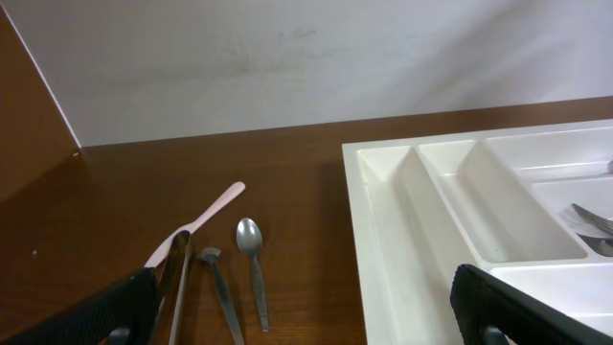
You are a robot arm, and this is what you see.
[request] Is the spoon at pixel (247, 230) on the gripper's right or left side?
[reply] Left
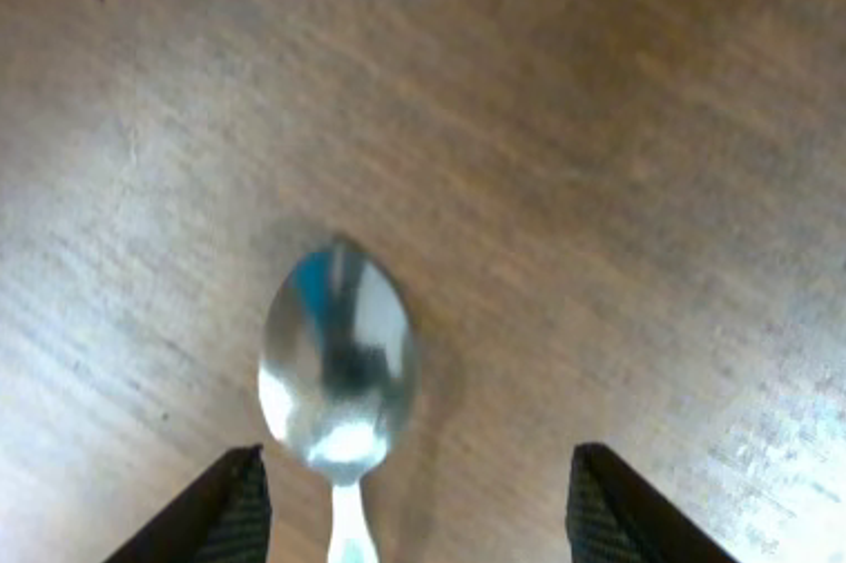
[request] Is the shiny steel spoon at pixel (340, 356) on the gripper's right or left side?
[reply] Left
